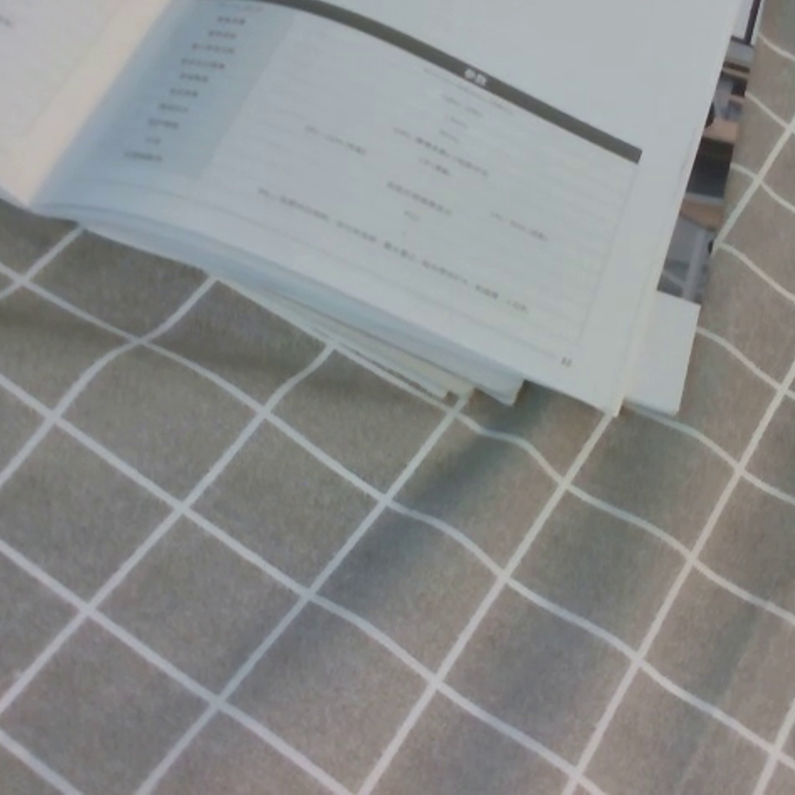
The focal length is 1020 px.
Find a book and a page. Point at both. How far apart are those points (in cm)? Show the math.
Book: at (439, 177), depth ≈ 35.2 cm
Page: at (32, 54), depth ≈ 35.1 cm
Offset across the image ≈ 14.5 cm
Depth offset = 35.2 − 35.1 = 0.1 cm
Straight-line distance = √(offset across the image² + depth offset²) = √(14.5² + 0.1²) = 14.5 cm
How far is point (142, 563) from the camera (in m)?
0.295
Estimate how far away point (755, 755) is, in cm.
30.0
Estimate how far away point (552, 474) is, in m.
0.328
